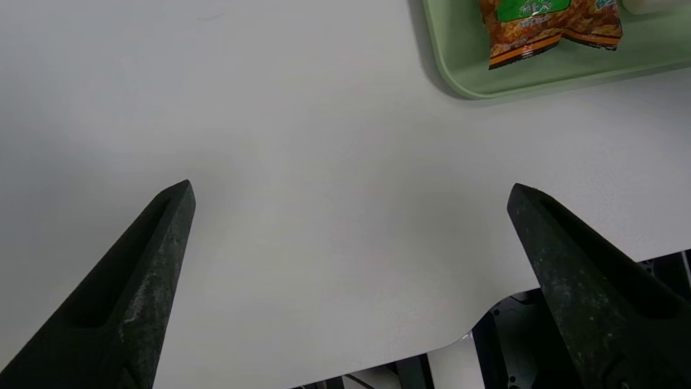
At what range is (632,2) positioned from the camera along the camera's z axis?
325 millimetres

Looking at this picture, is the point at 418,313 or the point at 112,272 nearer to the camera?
the point at 112,272

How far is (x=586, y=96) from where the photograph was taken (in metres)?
0.333

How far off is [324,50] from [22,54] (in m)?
0.203

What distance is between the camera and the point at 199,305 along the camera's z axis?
0.908 feet

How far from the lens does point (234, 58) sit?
0.293m

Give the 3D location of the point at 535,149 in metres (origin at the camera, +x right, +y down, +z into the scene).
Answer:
(0.141, -0.033, 0.323)

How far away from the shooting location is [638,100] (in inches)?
13.38

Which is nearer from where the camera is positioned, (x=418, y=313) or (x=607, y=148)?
(x=418, y=313)

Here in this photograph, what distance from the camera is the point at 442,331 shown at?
0.991 ft

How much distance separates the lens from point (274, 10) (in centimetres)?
30.0

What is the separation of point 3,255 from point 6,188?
0.044 meters

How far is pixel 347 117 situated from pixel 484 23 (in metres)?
0.114

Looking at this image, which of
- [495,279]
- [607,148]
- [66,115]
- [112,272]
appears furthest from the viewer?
[607,148]

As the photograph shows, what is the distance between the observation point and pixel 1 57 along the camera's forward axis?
26.8 centimetres

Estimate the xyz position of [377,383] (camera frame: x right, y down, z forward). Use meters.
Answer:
(0.030, 0.177, 0.392)

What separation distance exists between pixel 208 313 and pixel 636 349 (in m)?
0.252

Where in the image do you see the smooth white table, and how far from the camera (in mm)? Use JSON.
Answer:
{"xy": [230, 102], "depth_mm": 290}
